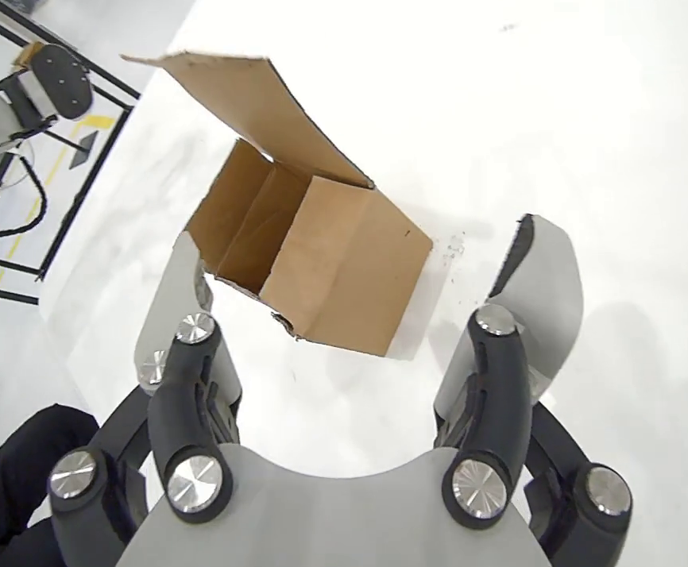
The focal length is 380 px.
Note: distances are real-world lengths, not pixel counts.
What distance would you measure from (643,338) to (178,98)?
1.928ft

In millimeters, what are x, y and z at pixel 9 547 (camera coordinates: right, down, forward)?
(-644, 512, 777)

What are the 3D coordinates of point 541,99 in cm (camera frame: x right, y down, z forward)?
(12.5, -11.6, 22.0)

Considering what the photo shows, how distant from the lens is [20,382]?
1.813 meters

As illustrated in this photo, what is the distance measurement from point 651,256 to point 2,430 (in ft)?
7.923

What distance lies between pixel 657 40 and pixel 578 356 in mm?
188

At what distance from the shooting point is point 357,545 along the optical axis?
0.060 metres

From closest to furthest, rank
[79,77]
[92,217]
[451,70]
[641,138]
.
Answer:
[641,138] < [451,70] < [79,77] < [92,217]

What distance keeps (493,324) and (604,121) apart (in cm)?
19.1

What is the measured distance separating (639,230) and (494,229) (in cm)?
7.4

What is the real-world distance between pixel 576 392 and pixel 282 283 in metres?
0.152

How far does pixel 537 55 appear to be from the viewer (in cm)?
22.7

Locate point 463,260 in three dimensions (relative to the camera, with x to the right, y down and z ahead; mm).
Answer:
(71, -14, 231)

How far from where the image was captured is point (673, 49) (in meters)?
0.179

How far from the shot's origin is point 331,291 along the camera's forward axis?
0.185 metres

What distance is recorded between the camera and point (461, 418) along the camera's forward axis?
0.077m

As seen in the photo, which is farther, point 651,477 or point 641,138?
point 641,138

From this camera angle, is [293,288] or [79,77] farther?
[79,77]

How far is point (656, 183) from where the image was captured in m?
0.177

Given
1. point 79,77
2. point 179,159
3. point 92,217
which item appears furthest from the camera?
point 92,217

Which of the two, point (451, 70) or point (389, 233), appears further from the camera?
point (451, 70)

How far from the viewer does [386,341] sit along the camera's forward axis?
0.242 meters

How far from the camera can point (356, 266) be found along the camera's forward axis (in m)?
0.192
